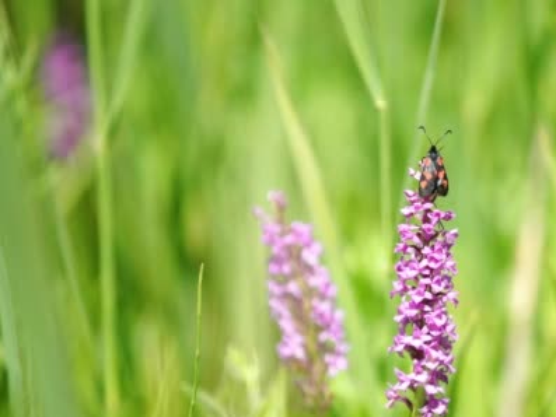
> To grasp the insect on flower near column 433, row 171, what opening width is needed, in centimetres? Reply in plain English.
The breadth of the insect on flower near column 433, row 171 is about 0.8cm.
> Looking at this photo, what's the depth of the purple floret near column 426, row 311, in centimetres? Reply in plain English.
From where the picture was taken, the purple floret near column 426, row 311 is about 43.5cm away.
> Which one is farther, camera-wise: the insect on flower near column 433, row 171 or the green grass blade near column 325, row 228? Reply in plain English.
From the camera's viewpoint, the farther of the insect on flower near column 433, row 171 and the green grass blade near column 325, row 228 is the green grass blade.
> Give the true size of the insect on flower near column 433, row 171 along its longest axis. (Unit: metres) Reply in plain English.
A ruler laid along the insect on flower near column 433, row 171 would read about 0.023m.
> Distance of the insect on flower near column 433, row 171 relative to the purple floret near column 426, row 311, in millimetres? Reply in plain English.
The direct distance between the purple floret near column 426, row 311 and the insect on flower near column 433, row 171 works out to 44mm.
